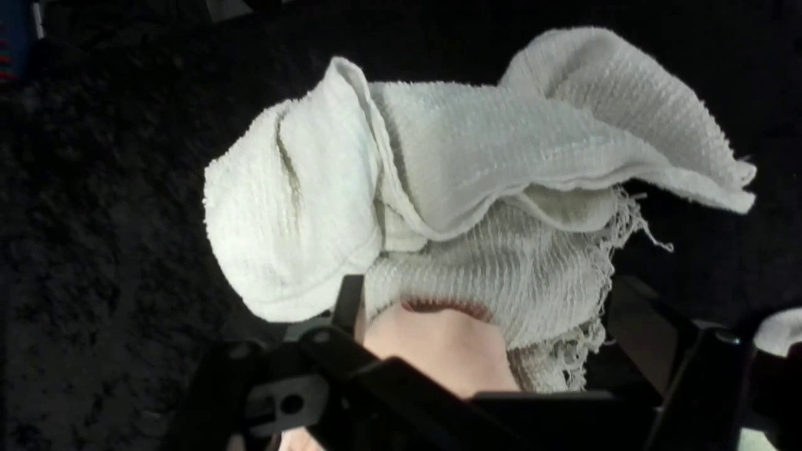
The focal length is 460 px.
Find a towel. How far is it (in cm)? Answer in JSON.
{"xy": [435, 186], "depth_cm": 23.0}
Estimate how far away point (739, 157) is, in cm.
25.1
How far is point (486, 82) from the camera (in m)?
0.269
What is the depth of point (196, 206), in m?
0.300
